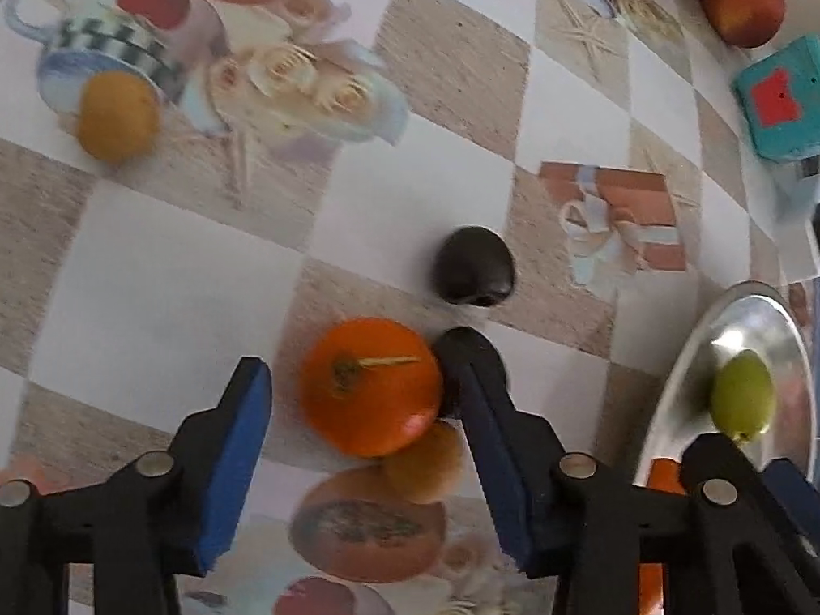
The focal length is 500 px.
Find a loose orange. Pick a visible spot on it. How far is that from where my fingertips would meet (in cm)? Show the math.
Where the fingertips would meet: at (361, 368), depth ≈ 13.1 cm
Loose orange: at (372, 386), depth ≈ 11.4 cm
Ahead = object depth - fingertip depth = 11.4 - 13.1 = -1.7 cm
Right of the fingertips ≈ 0.3 cm
Down from the fingertips ≈ 0.0 cm
Straight-line distance = sqrt(ahead^2 + right^2 + down^2) = sqrt((-1.7)^2 + 0.3^2 + 0.0^2) = 1.7 cm
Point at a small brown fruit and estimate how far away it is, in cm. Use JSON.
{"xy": [424, 460], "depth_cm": 12.5}
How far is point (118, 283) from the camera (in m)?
0.125
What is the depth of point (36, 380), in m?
0.110
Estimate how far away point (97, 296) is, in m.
0.122
